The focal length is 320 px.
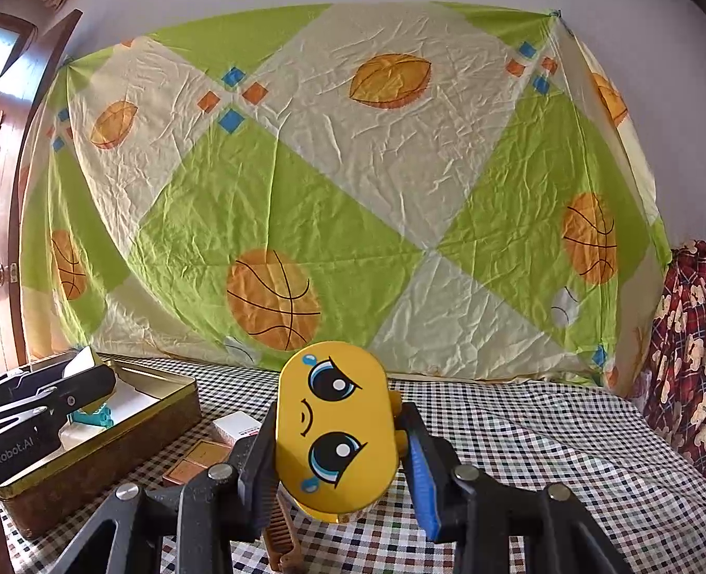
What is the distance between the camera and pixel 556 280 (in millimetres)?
450

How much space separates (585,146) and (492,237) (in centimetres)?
28.9

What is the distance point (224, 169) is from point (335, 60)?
269 mm

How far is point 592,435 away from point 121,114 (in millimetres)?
982

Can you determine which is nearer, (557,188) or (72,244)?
(557,188)

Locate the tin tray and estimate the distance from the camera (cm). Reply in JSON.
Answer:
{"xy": [103, 459], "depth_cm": 18.2}

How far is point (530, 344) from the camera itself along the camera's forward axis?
0.458m

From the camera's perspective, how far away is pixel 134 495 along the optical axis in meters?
0.053

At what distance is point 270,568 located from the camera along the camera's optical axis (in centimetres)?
14.0

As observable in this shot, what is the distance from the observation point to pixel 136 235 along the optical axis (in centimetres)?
48.6

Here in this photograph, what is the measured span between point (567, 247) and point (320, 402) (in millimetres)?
518

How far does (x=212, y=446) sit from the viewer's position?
0.256m

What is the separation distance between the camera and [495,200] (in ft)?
1.487

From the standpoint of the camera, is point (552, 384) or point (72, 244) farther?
point (72, 244)

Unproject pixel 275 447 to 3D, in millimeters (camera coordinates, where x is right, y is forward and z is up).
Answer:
(-23, 86, -48)

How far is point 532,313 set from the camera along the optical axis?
0.457 metres

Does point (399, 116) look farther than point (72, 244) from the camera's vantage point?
No

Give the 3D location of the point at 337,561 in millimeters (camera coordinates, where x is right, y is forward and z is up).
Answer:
(-9, 152, -178)

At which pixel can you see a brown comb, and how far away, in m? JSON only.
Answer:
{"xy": [283, 540], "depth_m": 0.158}

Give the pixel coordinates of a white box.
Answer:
(238, 428)
